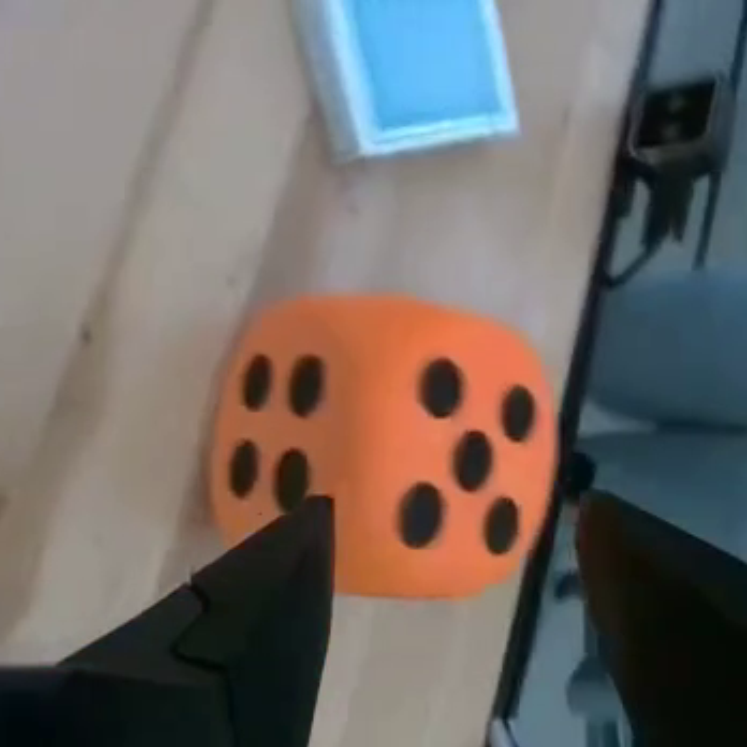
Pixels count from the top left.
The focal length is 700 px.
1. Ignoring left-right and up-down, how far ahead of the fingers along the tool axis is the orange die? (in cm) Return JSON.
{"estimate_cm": 5.9}
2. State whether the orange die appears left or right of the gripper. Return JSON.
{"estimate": "left"}
